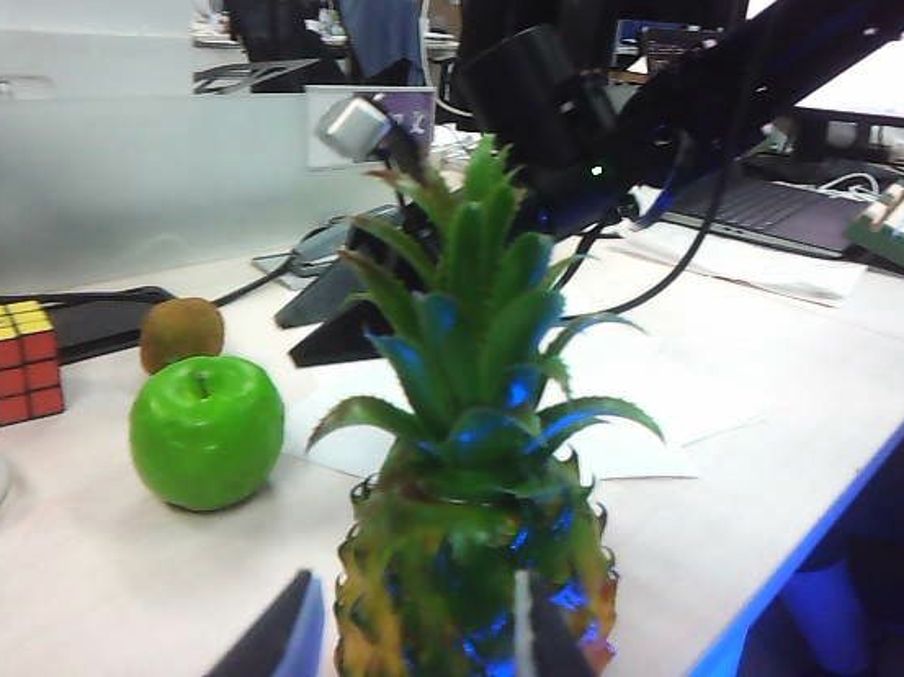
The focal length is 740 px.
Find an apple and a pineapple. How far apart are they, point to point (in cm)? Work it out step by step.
Apple: at (208, 411), depth ~ 37.1 cm
Pineapple: at (469, 504), depth ~ 22.5 cm
Gap in the image plane ~ 13.4 cm
Depth gap = 37.1 - 22.5 = 14.6 cm
Distance = sqrt(gap in the image plane**2 + depth gap**2) = sqrt(13.4**2 + 14.6**2) = 19.8 cm
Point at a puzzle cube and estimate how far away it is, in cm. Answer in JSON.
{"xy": [5, 349], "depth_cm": 43.8}
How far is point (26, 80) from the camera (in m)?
0.71
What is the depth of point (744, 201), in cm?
110.4
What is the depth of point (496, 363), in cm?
21.5
